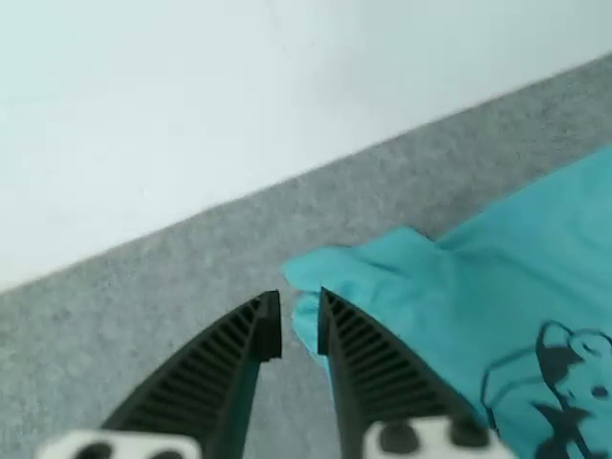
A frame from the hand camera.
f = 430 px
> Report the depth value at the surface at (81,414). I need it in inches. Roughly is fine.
15 in
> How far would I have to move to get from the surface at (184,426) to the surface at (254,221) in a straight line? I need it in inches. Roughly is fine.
14 in
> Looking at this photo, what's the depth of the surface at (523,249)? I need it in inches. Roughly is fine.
13 in
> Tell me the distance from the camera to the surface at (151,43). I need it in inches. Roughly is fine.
11 in
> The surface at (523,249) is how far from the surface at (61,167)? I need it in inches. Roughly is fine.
15 in
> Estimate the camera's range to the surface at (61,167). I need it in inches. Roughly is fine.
14 in
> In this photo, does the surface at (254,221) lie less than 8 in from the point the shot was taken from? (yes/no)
no
